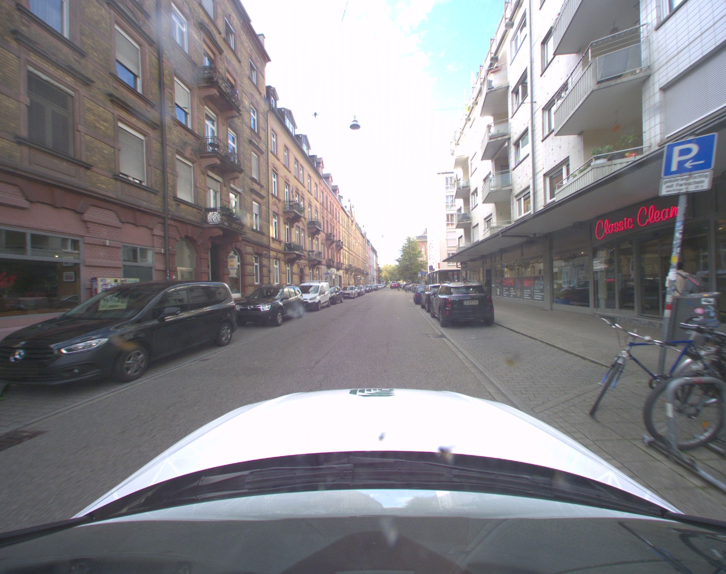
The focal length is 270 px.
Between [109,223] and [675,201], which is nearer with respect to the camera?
[675,201]

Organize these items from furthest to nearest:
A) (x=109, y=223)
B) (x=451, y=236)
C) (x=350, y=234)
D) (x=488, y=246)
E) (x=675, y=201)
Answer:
(x=350, y=234) > (x=451, y=236) > (x=488, y=246) > (x=109, y=223) > (x=675, y=201)

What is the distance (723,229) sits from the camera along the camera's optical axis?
235 inches

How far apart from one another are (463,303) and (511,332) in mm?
1748

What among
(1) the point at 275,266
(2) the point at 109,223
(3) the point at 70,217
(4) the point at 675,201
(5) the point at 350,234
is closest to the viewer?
(4) the point at 675,201

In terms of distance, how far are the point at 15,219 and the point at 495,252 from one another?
70.1 feet

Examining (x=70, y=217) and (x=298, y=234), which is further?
(x=298, y=234)

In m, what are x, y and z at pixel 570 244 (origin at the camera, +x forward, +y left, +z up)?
(10.66, -7.95, 1.59)

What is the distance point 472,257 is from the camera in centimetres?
2362

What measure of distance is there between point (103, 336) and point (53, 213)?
6257 mm

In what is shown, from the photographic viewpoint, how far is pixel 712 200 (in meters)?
5.83

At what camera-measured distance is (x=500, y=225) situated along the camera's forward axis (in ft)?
49.0

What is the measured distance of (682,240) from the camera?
7.11 metres

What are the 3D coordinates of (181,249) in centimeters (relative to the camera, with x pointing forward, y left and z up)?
(1354, 929, 176)

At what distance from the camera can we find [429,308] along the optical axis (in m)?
14.6

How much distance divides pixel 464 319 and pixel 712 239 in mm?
5920

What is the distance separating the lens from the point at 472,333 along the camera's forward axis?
8136 mm

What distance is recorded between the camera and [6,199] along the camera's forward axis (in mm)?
6708

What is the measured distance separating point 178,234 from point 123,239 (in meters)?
2.41

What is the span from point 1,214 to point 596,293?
17.4 meters

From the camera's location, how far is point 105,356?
14.4 feet

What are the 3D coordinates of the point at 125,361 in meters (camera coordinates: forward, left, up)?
(4.71, 4.21, -1.30)

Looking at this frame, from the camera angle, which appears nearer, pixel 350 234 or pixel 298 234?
pixel 298 234
